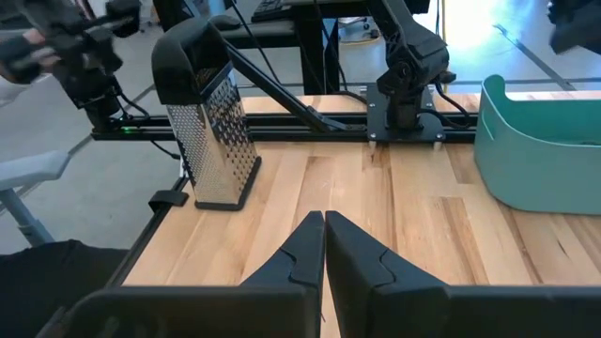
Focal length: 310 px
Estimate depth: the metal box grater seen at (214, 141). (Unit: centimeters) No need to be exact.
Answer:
38
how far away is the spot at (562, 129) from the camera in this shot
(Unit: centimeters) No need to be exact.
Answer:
47
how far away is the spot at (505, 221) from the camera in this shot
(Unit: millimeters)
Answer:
385
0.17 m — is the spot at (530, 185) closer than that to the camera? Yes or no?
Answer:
No
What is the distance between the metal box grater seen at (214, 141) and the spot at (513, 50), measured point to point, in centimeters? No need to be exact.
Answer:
339
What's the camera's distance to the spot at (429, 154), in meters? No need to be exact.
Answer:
0.50
